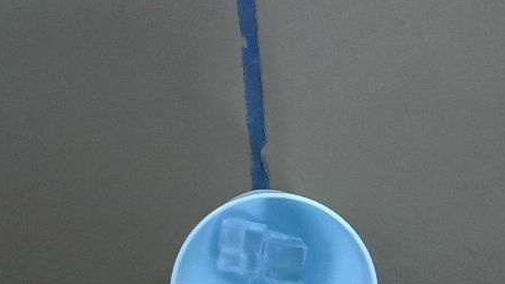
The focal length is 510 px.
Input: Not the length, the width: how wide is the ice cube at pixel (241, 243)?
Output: 2.2 centimeters
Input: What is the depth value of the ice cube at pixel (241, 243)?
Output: 25.8 centimeters
